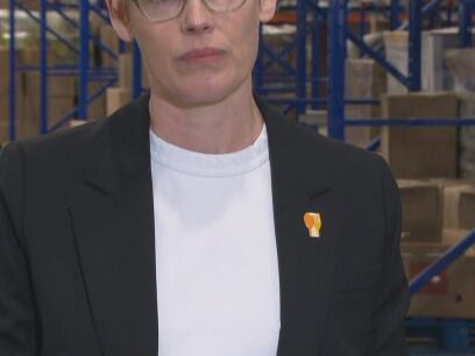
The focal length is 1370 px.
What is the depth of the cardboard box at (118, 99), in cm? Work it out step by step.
Endpoints: (110, 87), (110, 115)
True size ≈ 19.8 cm
Size in the image = 115 - 87 = 28 px
Depth = focal length * true size / size in the image = 1370 * 19.8 / 28 = 968.8 cm
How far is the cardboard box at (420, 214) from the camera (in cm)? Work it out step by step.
Endpoints: (420, 180), (420, 241)
True size ≈ 28.0 cm
Size in the image = 241 - 180 = 61 px
Depth = focal length * true size / size in the image = 1370 * 28.0 / 61 = 628.9 cm
